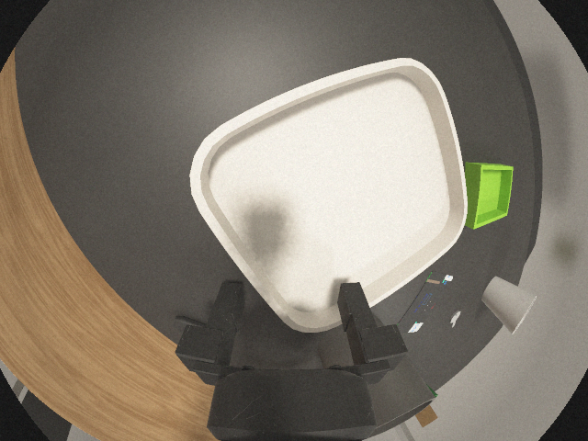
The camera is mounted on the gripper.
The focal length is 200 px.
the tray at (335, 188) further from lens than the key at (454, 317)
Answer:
No
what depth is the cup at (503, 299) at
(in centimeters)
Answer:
Approximately 18.9 cm
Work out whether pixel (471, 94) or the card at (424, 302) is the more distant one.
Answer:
The card at (424, 302)
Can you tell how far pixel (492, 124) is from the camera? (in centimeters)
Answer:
Approximately 13.4 cm
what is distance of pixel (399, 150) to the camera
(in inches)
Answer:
Approximately 4.8 in
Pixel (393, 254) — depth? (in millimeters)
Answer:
Approximately 149 mm
